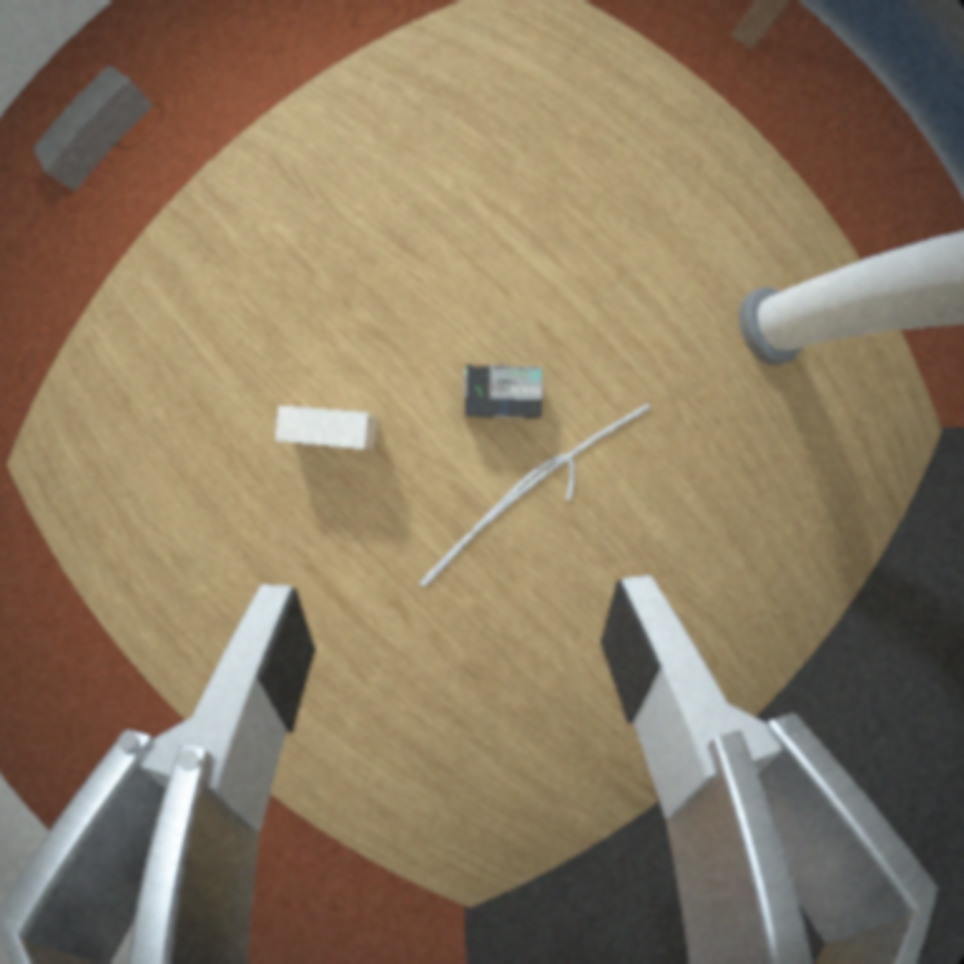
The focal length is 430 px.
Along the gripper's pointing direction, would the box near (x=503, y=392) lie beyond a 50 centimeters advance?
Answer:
no
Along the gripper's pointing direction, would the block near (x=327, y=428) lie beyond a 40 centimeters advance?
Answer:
no
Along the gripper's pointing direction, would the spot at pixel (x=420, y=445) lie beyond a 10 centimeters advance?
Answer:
yes
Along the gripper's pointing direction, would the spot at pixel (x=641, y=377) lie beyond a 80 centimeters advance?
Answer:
no
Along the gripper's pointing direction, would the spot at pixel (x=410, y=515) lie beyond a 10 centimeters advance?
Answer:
yes
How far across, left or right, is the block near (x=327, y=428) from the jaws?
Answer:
0.106 meters left
